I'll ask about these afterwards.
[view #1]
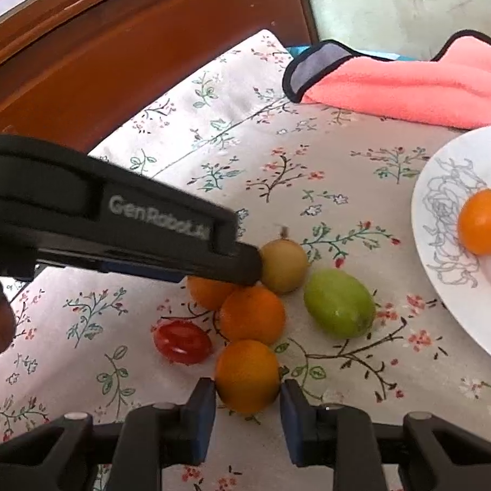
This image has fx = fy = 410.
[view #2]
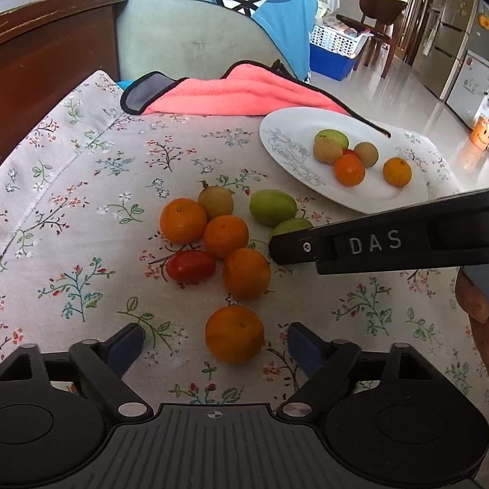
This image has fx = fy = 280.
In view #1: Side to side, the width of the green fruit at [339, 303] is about 3.6 centimetres.
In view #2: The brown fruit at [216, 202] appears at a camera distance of 19.9 centimetres.
